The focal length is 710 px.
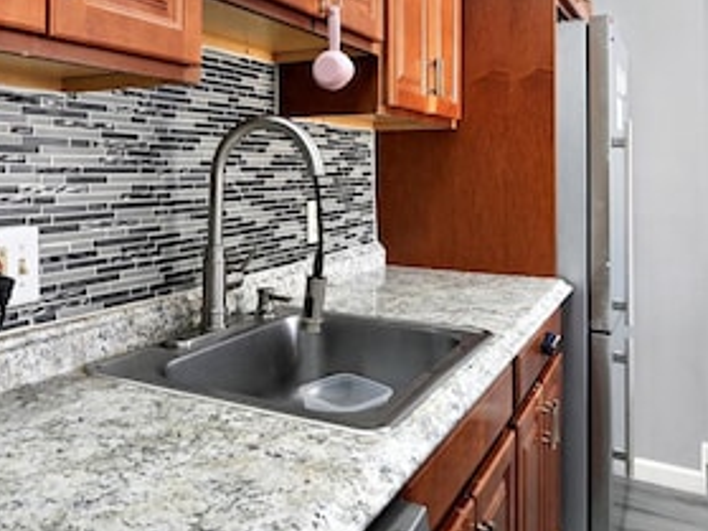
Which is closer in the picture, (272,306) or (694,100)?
(272,306)

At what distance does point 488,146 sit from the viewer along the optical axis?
2352mm

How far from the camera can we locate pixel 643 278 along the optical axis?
3.10 m

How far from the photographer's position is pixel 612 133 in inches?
89.9

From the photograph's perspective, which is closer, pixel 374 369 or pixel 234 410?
pixel 234 410

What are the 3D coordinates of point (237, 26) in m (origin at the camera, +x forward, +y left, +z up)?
(1.41, 0.25, 0.50)

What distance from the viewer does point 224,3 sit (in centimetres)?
116

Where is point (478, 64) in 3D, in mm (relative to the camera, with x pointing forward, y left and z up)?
(2328, -406, 671)

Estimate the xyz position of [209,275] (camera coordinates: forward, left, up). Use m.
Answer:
(1.40, 0.29, -0.02)

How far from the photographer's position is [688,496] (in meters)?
3.06

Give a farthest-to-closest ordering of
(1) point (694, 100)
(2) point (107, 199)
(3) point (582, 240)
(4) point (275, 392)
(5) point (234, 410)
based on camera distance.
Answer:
(1) point (694, 100), (3) point (582, 240), (4) point (275, 392), (2) point (107, 199), (5) point (234, 410)

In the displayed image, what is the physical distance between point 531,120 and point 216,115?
1121 mm

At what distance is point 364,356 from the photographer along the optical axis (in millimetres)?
1648

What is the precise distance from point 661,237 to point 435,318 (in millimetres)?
1742

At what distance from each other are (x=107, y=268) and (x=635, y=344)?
249 centimetres

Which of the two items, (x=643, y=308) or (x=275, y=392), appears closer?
(x=275, y=392)

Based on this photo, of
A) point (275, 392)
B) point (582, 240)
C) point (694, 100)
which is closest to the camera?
point (275, 392)

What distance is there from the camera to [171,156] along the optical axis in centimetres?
144

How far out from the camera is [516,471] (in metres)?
1.63

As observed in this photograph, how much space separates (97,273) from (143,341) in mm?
164

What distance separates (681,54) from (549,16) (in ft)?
3.26

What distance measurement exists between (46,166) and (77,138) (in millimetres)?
85

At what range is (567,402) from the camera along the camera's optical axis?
2387 mm
